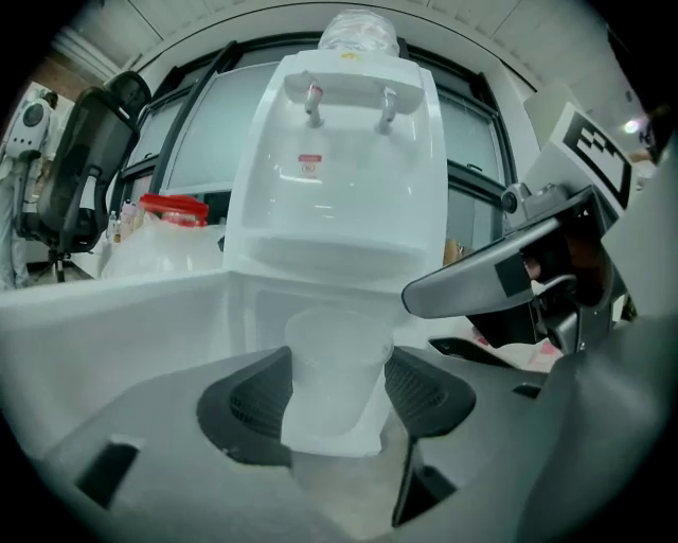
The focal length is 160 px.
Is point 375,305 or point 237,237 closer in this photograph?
point 237,237

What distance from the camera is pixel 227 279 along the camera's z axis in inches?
7.57

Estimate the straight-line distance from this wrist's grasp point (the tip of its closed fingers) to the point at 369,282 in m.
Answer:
0.090

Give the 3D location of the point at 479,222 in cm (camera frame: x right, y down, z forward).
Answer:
(109.3, -37.3, 99.4)

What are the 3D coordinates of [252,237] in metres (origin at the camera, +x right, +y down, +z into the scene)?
(-0.099, -0.037, 0.166)

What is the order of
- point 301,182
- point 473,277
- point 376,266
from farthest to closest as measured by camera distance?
1. point 301,182
2. point 376,266
3. point 473,277

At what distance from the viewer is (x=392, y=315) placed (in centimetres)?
23.7

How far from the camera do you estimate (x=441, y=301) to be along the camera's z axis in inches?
3.29

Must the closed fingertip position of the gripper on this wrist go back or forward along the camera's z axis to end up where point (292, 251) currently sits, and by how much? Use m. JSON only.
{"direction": "forward", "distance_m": 0.059}

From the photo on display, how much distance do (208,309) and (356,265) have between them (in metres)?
0.206

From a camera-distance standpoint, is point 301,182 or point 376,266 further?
point 301,182

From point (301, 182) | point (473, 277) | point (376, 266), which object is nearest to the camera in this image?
point (473, 277)

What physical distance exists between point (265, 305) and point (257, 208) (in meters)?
0.151

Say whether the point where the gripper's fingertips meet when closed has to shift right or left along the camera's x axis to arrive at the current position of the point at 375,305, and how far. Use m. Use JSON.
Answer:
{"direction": "right", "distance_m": 0.046}

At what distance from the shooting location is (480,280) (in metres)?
0.064

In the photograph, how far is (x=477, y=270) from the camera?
0.215 feet

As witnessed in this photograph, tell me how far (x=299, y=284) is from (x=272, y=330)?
10.2 centimetres

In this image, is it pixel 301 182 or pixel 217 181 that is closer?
pixel 301 182

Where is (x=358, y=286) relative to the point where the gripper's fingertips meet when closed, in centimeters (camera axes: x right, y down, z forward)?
(1.4, -3.3, 7.8)

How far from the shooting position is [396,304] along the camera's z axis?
0.235 meters

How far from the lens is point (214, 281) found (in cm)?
17.3

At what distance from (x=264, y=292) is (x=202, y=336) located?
0.113 m

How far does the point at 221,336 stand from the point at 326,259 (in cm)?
19.8

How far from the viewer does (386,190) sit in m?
0.209

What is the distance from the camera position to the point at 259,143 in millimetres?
177

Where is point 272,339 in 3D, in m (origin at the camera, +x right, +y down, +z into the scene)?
(-0.118, 0.124, 0.257)

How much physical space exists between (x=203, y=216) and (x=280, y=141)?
0.538 ft
